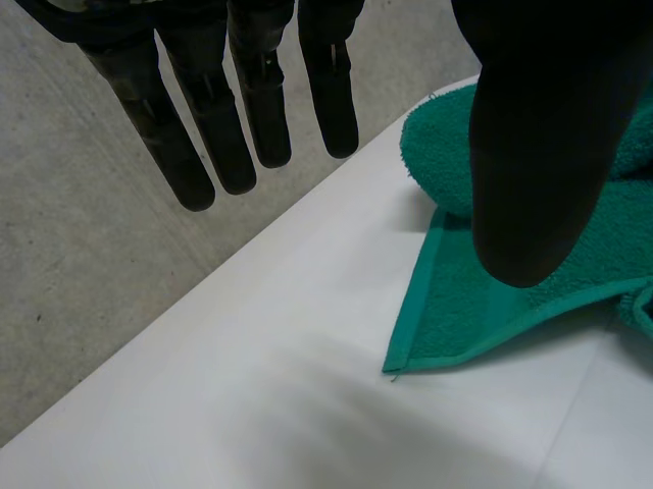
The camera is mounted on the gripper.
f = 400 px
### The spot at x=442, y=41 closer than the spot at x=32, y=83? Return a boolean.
False

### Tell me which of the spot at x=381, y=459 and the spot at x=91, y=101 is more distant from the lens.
The spot at x=91, y=101.

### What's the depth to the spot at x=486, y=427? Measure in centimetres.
About 19.1 cm.

